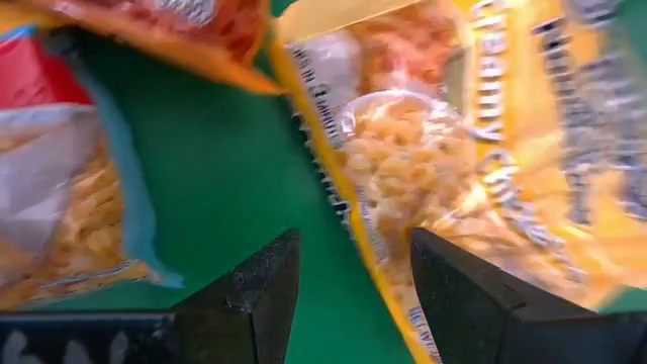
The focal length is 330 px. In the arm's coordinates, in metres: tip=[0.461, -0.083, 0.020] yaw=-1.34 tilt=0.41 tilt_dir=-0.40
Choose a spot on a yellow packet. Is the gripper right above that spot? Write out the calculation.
Yellow packet: pixel (455, 172)
Where the gripper would land: (356, 242)
Error right in the image ~ 0.029 m
Error up in the image ~ 0.023 m
Image right, in the arm's axes = (cos(yaw), sin(yaw)) = (cos(-1.34), sin(-1.34)) = (0.229, -0.973)
Image up, in the arm's axes = (-sin(yaw), cos(yaw)) = (0.973, 0.229)
Move = error right * image right + error up * image up = 0.029 * (0.229, -0.973) + 0.023 * (0.973, 0.229) = (0.029, -0.023) m
Goal = tip + move = (0.461, -0.083) + (0.029, -0.023) = (0.490, -0.106) m
Distance to move = sqrt(0.029**2 + (-0.023)**2) = 0.037 m
Lined up (within 0.02 m)? 0.037 >= 0.02, so no
